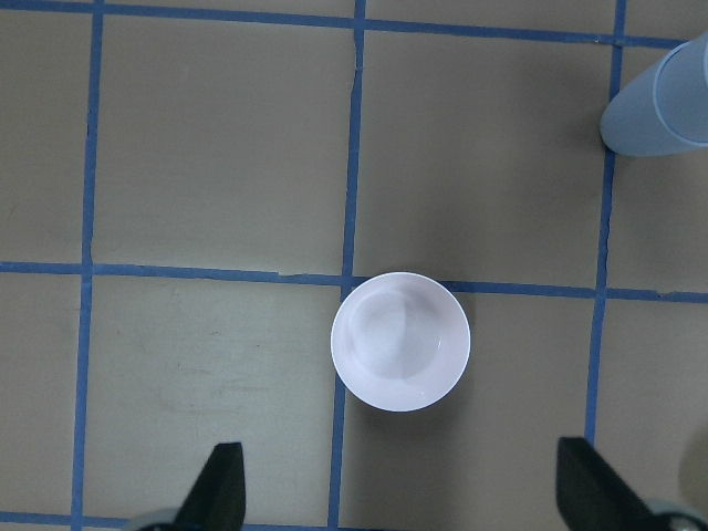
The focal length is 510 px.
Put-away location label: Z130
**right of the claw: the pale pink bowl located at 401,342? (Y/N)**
Y.

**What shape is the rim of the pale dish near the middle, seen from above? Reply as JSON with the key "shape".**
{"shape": "round"}

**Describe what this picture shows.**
Seen from above, a pale bowl and a light blue cup rest on a grey-beige surface marked with a grid of blue lines, with two dark gripper fingers at the bottom edge.

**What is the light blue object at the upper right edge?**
A cup

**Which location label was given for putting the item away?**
The location label given is Z130.

